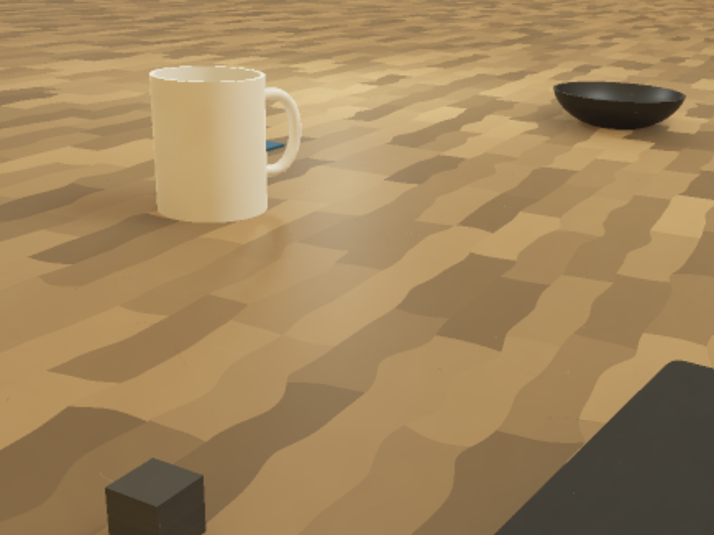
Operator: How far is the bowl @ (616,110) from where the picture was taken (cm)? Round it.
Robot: Around 113 cm.
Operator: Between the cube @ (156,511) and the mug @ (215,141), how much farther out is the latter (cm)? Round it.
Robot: Around 40 cm.
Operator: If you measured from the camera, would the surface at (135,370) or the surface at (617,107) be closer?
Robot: The surface at (135,370).
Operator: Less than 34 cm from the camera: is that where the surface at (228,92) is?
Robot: No.
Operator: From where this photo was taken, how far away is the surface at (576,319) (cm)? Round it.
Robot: Around 58 cm.
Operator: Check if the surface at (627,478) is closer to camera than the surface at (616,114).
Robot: Yes.
